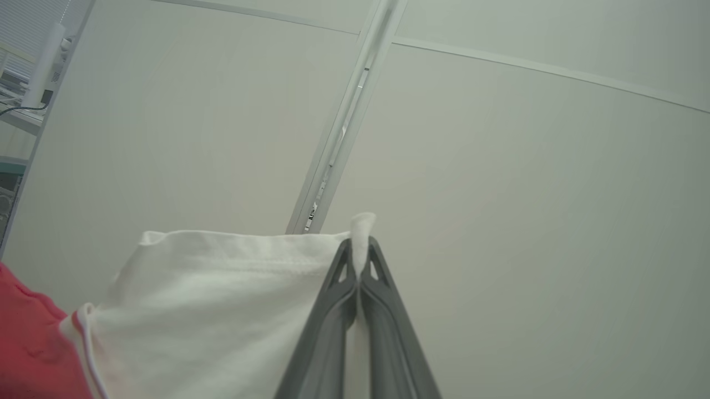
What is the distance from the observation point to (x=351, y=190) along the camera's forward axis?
1.872 ft

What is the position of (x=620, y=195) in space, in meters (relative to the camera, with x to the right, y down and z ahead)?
(0.484, -0.046, 0.480)

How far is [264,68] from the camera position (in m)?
0.637

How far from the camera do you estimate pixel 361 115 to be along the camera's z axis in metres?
0.587

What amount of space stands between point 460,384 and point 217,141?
71.2 cm

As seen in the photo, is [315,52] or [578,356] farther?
[315,52]

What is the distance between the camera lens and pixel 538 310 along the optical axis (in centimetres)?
49.6

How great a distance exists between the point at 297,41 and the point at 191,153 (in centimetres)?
35.7

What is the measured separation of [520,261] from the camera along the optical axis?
512mm

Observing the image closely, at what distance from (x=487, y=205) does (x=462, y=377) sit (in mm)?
329

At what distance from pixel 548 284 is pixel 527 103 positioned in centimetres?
34.8

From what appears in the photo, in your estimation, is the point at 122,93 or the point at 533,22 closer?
the point at 533,22

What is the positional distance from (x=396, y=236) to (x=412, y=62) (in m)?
0.377

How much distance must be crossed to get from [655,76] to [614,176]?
0.714 feet

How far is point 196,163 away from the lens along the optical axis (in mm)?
615

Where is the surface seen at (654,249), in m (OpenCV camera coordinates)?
(0.533, 0.050, 0.460)

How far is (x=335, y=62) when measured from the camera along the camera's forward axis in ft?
2.001

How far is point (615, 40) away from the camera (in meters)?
0.507

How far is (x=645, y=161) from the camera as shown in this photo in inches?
18.69

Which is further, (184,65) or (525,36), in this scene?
(184,65)

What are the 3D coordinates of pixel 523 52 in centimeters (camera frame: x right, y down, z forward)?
(34.2, -34.3, 54.1)
